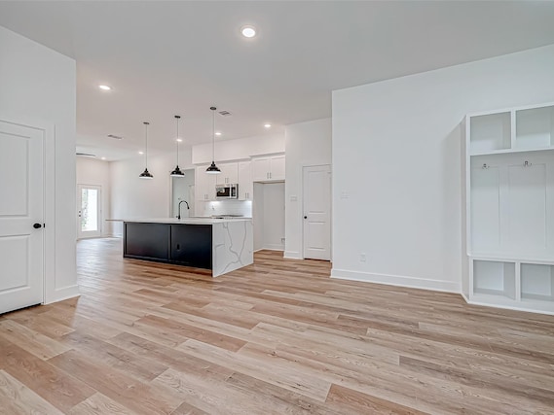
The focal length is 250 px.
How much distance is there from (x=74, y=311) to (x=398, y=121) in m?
4.72

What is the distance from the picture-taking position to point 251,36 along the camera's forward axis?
2.81 meters

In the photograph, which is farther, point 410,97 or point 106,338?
point 410,97

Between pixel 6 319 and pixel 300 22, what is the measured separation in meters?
4.21

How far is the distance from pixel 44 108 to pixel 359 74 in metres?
4.01

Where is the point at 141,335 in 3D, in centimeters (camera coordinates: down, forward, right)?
(112, 224, -118)

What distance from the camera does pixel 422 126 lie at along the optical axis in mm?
3570

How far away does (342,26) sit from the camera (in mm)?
2683

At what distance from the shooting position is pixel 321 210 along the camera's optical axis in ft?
18.1

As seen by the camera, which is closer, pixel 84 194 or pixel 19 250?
pixel 19 250

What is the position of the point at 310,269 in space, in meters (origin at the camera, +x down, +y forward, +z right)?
(1.15, 4.69, 0.61)

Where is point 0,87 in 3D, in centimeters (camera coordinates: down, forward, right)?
(-124, 265, -285)

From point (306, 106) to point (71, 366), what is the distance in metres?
4.69

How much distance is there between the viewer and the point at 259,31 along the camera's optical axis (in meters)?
2.74

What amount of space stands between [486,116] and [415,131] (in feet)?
2.61

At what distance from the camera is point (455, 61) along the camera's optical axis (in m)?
3.29

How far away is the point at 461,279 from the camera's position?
10.9ft

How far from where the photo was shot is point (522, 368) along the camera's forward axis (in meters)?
1.78

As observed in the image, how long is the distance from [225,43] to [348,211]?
284 centimetres

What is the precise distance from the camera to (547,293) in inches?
115

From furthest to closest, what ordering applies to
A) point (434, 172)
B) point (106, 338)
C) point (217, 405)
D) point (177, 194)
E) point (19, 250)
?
point (177, 194) → point (434, 172) → point (19, 250) → point (106, 338) → point (217, 405)

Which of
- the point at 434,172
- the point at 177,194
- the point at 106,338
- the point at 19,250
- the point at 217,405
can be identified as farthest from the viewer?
the point at 177,194

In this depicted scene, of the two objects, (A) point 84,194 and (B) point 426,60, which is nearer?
(B) point 426,60
